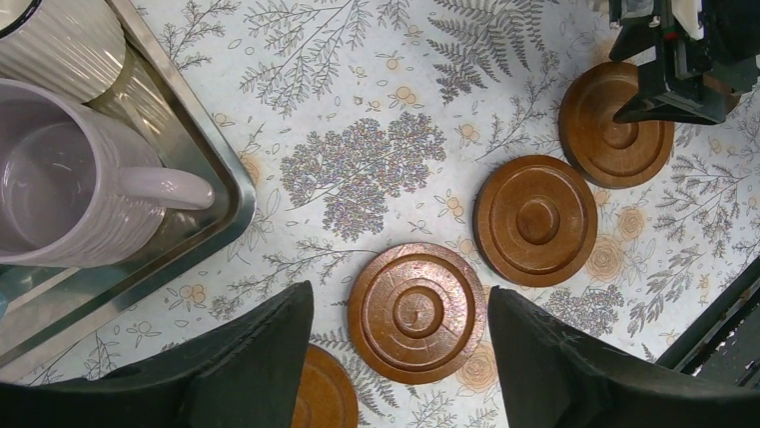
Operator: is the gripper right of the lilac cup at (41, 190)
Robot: yes
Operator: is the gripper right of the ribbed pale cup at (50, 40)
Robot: yes
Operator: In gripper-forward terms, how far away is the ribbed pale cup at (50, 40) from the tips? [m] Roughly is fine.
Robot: 0.14
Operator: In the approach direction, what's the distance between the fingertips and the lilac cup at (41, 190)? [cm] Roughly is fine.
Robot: 13
